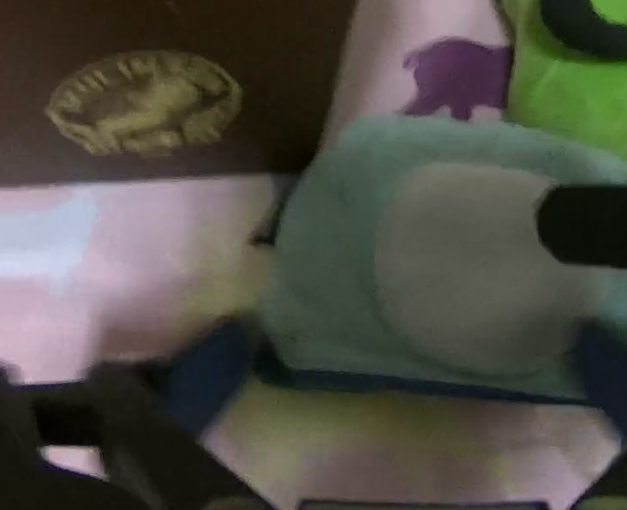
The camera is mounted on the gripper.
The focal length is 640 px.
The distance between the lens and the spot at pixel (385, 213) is 14.6 centimetres.
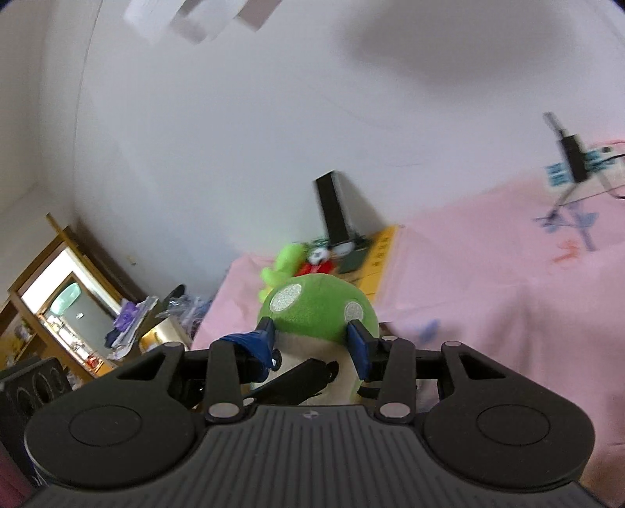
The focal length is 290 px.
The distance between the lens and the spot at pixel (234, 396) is 6.6 centimetres.
